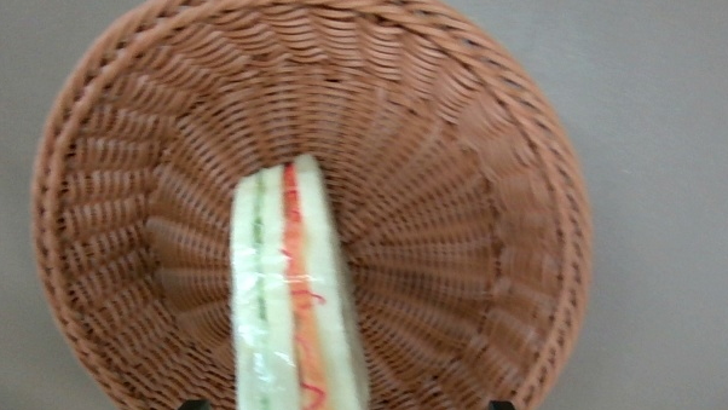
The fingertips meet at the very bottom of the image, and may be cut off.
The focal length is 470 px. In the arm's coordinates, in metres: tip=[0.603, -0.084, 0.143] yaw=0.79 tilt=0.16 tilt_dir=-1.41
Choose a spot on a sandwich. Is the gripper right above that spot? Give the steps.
Sandwich: pixel (294, 323)
Spot straight below the gripper: (387, 280)
Offset right in the image ~ -0.033 m
Offset up in the image ~ 0.009 m (as if seen from straight overhead; perspective puts the point's pixel below the landing spot)
Image right, in the arm's axes = (cos(yaw), sin(yaw)) = (cos(0.79), sin(0.79)) = (0.704, 0.710)
Image up, in the arm's axes = (-sin(yaw), cos(yaw)) = (-0.710, 0.704)
Move = offset right * image right + offset up * image up = -0.033 * (0.704, 0.710) + 0.009 * (-0.710, 0.704) = (-0.030, -0.017) m
New position = tip + move = (0.603, -0.084) + (-0.030, -0.017) = (0.573, -0.101) m
Distance to move = sqrt((-0.030)**2 + (-0.017)**2) = 0.034 m
Lined up (within 0.02 m)? 0.034 >= 0.02, so no
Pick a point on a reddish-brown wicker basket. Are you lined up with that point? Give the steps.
Reddish-brown wicker basket: pixel (530, 155)
Spot straight below the gripper: (387, 280)
Offset right in the image ~ 0.073 m
Offset up in the image ~ 0.078 m
Image right, in the arm's axes = (cos(yaw), sin(yaw)) = (cos(0.79), sin(0.79)) = (0.704, 0.710)
Image up, in the arm's axes = (-sin(yaw), cos(yaw)) = (-0.710, 0.704)
Move = offset right * image right + offset up * image up = 0.073 * (0.704, 0.710) + 0.078 * (-0.710, 0.704) = (-0.004, 0.107) m
New position = tip + move = (0.603, -0.084) + (-0.004, 0.107) = (0.599, 0.023) m
Distance to move = sqrt((-0.004)**2 + 0.107**2) = 0.107 m
Lined up (within 0.02 m)? 0.107 >= 0.02, so no
